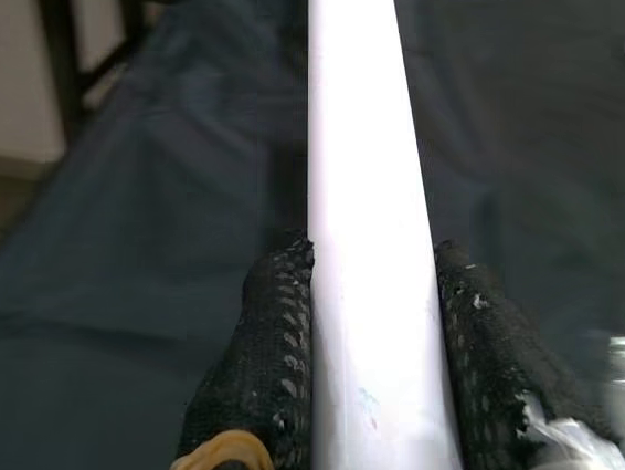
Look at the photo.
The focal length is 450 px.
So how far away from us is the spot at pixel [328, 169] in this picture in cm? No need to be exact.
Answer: 11 cm
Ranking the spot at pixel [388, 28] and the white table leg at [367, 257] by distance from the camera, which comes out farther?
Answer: The spot at pixel [388, 28]
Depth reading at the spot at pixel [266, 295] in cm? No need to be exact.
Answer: 8 cm
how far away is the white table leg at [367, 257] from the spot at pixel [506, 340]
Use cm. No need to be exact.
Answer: 3 cm
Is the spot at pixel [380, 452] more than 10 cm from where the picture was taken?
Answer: Nope
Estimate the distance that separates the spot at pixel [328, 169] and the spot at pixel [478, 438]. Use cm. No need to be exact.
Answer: 7 cm
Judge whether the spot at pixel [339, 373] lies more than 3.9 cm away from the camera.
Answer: Yep
